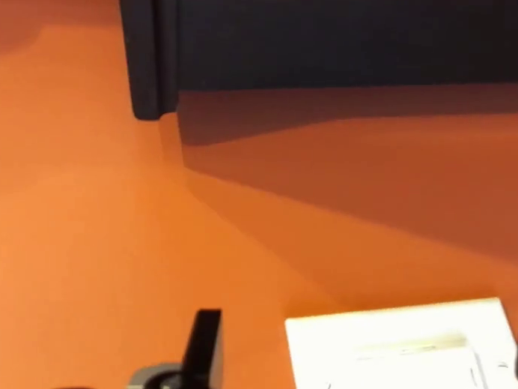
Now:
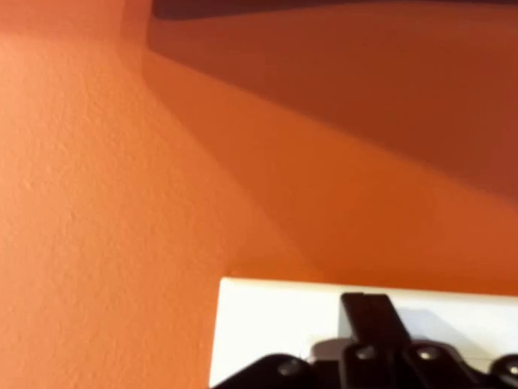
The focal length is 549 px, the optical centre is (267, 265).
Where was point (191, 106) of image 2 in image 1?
[228, 206]
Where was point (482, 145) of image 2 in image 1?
[420, 209]
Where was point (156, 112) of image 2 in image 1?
[205, 213]
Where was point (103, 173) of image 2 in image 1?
[181, 262]
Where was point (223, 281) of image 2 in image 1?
[287, 321]
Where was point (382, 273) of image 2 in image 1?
[382, 299]
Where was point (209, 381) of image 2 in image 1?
out of view
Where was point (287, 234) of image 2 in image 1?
[317, 285]
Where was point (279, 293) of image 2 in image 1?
[325, 323]
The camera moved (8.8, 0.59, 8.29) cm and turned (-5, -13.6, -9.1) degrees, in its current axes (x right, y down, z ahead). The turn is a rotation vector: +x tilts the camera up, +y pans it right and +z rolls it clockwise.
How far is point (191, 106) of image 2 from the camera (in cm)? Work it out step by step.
Match in image 1: (228, 206)
Lens distortion: small
With the camera's turn undone = (228, 206) rotated by (5, 13.6, 9.1) degrees = (373, 161)
Parallax in x = 373 − 191 = 182 px
Pixels from centre = 373 − 267 = 106 px
Depth = (focal length × move right − pixels from centre × move ahead) / parallax = (549 × 8.8 − 106 × 8.29) / 182 = (4831.2 − 878.74) / 182 = 3952.46 / 182 = 21.7 cm
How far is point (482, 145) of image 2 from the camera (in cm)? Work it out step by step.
Match in image 1: (420, 209)
Lens distortion: small
With the camera's turn undone = (420, 209) rotated by (5, 13.6, 9.1) degrees = (588, 191)
Parallax in x = 588 − 482 = 106 px
Pixels from centre = 588 − 267 = 321 px
Depth = (focal length × move right − pixels from centre × move ahead) / parallax = (549 × 8.8 − 321 × 8.29) / 106 = (4831.2 − 2661.09) / 106 = 2170.11 / 106 = 20.5 cm
